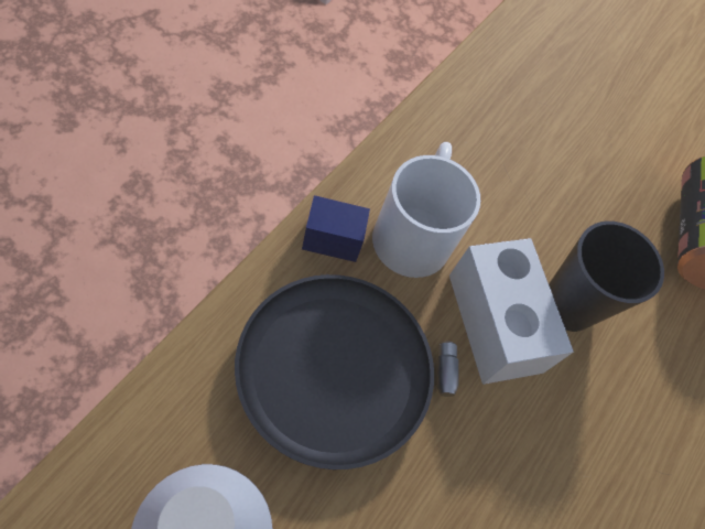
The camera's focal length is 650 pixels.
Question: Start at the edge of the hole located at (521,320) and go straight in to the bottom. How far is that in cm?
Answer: 1.4

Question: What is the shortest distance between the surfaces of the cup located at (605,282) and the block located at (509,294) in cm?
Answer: 1.4

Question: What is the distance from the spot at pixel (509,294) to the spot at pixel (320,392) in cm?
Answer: 16.2

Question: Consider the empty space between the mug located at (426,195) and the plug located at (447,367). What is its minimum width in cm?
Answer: 6.2

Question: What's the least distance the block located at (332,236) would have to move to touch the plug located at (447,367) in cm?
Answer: 9.8

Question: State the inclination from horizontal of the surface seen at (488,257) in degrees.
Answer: 0

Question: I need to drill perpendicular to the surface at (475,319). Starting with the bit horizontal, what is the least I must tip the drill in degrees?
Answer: 0

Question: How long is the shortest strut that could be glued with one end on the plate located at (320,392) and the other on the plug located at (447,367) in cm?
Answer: 0.8

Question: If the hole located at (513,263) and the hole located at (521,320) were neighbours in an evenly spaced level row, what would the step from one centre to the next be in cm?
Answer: 4.8

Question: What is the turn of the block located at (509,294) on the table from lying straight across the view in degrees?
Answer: 77

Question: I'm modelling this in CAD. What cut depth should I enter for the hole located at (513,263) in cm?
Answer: 2.4

